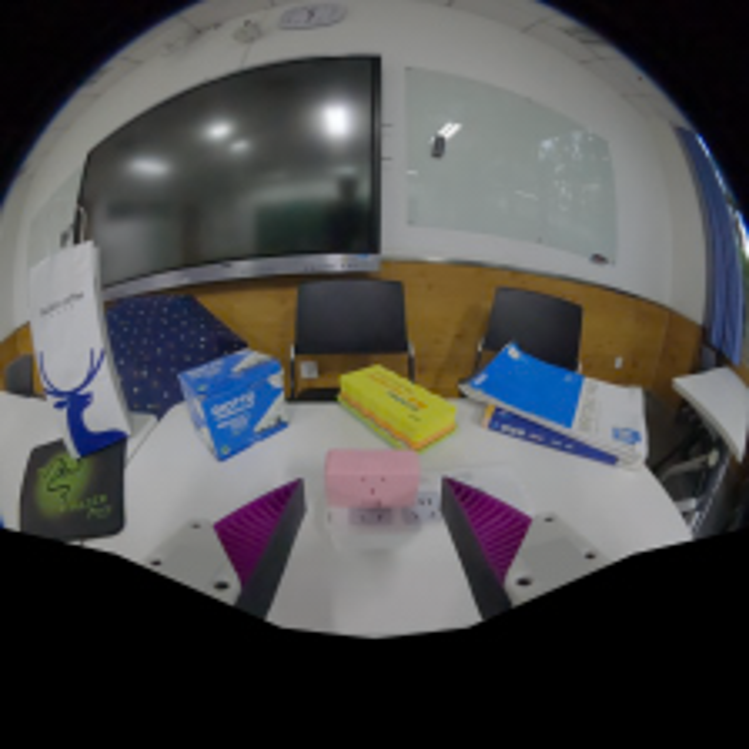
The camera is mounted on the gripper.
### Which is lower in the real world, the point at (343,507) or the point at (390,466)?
The point at (343,507) is lower.

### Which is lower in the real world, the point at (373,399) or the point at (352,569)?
The point at (352,569) is lower.

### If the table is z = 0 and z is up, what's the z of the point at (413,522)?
It's 3.1 cm up.

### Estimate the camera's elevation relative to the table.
The camera is at 22.7 cm.

